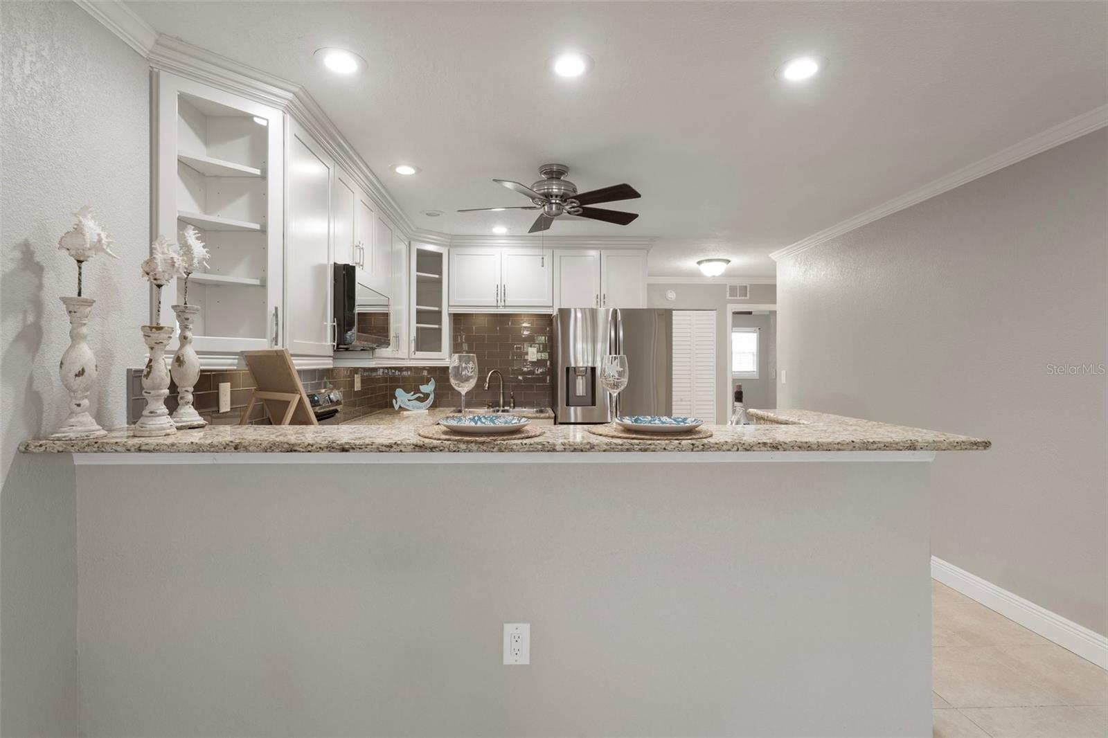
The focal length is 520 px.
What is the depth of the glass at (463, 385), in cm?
163.8
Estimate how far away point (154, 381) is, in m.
1.469
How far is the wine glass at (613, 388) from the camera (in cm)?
164.0
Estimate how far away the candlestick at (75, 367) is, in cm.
146.4
